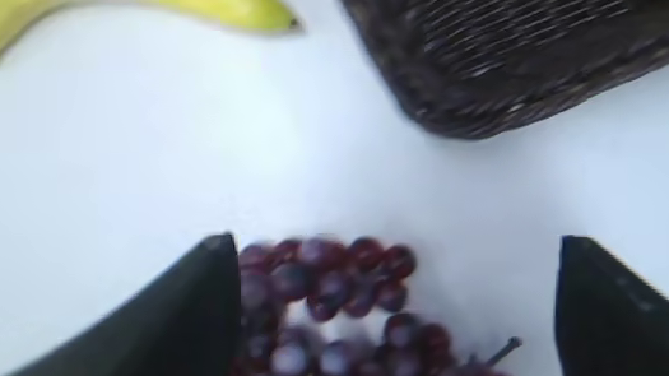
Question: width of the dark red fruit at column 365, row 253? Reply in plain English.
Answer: The dark red fruit at column 365, row 253: about 0.7 inches.

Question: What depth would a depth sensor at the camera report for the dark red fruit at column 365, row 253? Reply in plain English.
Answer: Its depth is about 12.8 inches.

